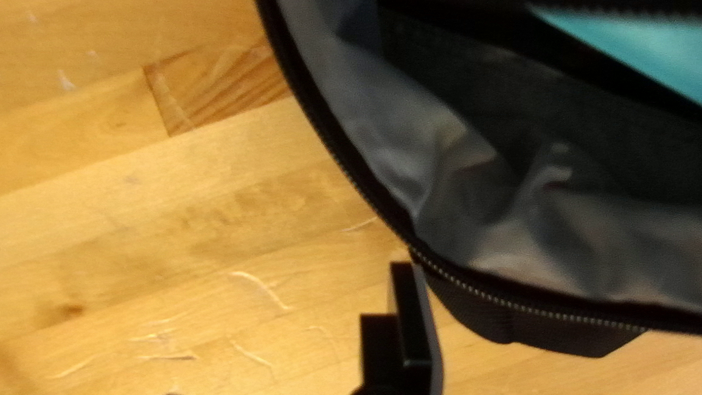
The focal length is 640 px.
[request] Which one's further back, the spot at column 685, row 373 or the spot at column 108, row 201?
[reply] the spot at column 685, row 373
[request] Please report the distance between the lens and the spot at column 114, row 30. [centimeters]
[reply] about 24.0 centimetres
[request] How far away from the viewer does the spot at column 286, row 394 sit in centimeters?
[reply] about 26.9 centimetres
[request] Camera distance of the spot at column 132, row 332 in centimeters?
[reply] about 25.7 centimetres
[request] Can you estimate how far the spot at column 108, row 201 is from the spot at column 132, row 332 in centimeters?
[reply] about 5.4 centimetres
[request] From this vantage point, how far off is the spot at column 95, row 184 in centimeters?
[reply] about 24.7 centimetres
